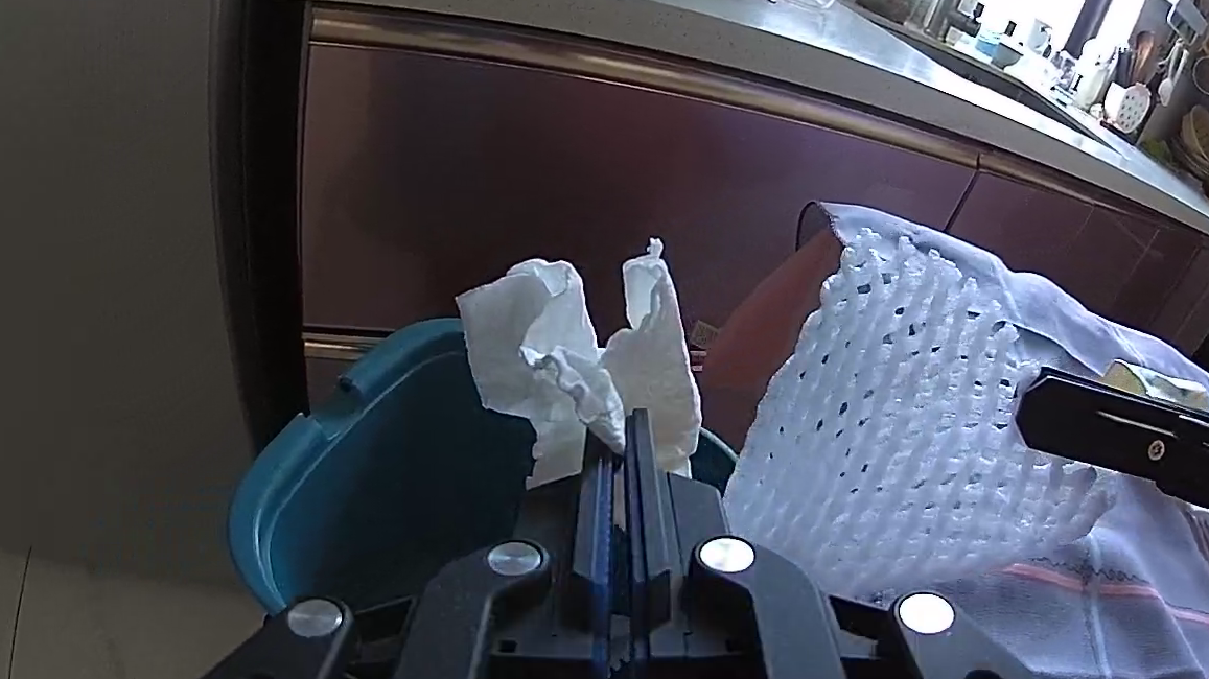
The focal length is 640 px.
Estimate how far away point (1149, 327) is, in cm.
120.6
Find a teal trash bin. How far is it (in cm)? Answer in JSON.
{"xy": [394, 480], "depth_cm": 31.0}
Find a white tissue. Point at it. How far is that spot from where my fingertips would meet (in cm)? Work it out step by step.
Where the fingertips would meet: pixel (612, 434), depth ~ 13.1 cm
White tissue: pixel (539, 367), depth ~ 12.1 cm
Ahead = object depth - fingertip depth = 12.1 - 13.1 = -1.0 cm
Right of the fingertips ~ -1.4 cm
Down from the fingertips ~ -1.6 cm
Total distance = sqrt(ahead**2 + right**2 + down**2) = sqrt((-1.0)**2 + (-1.4)**2 + (-1.6)**2) = 2.3 cm
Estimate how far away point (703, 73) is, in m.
0.517
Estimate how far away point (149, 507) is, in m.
0.530
